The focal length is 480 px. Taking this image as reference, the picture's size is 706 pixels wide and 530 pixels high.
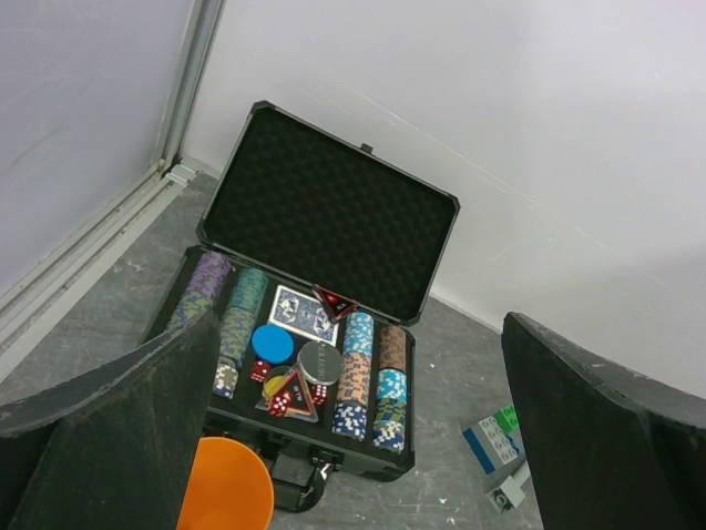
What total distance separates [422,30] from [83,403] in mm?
653

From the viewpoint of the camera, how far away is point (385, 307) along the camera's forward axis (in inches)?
27.26

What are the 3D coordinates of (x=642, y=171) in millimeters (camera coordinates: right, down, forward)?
(420, -136, 677)

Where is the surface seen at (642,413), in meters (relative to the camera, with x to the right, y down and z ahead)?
(0.046, 0.024, 0.074)

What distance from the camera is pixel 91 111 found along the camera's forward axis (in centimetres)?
53.7

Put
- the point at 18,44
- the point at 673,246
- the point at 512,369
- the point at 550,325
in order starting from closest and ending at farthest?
the point at 512,369, the point at 18,44, the point at 673,246, the point at 550,325

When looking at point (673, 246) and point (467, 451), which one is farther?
point (673, 246)

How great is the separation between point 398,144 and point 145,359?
0.666 metres

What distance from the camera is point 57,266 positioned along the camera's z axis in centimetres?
60.1

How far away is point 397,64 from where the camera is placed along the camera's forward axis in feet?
2.163

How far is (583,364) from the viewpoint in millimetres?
99

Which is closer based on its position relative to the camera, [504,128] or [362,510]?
[362,510]

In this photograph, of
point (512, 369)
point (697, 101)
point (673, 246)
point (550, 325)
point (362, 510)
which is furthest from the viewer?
point (550, 325)

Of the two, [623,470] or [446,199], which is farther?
[446,199]

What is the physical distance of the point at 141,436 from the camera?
9.7cm

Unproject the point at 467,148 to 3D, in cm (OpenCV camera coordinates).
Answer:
(17.1, -17.5, 71.1)

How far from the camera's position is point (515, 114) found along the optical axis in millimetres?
667

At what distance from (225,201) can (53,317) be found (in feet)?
0.789

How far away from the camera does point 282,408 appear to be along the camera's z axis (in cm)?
50.5

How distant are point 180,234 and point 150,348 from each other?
60.7cm

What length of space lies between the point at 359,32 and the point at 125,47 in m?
0.291

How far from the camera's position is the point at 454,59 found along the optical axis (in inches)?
25.15

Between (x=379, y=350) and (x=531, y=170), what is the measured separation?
354 mm
